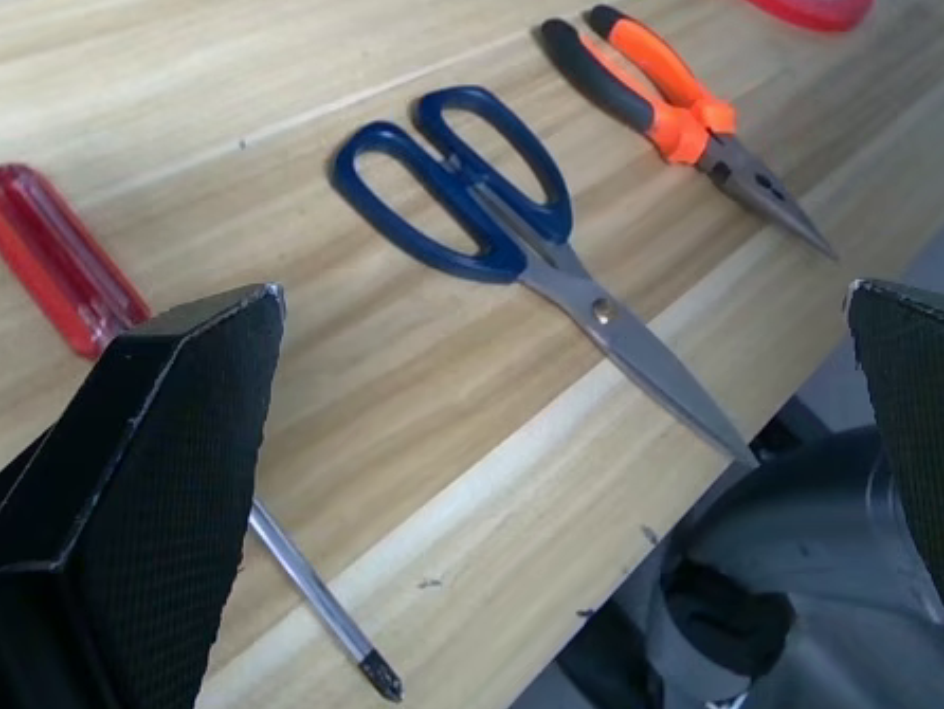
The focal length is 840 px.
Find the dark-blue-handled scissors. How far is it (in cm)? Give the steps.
Pixel: (521, 235)
Opposite edges: (403, 129), (724, 450)
Size in pixels = √((724 - 403)² + (450 - 129)²) = 454 px
Real size ≈ 16.2 cm
Distance from the camera = focal length × real size / size in pixels = 840 × 16.2 / 454 = 30.0 cm
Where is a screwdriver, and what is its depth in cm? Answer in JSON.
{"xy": [37, 233], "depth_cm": 23.2}
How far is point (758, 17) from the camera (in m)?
0.464
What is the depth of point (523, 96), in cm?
36.6
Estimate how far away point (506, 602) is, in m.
0.233
